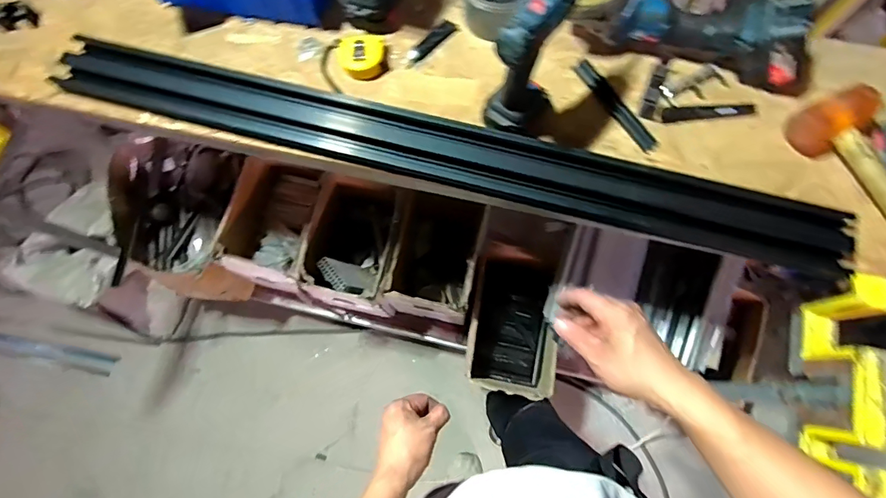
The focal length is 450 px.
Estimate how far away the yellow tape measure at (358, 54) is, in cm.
70.7
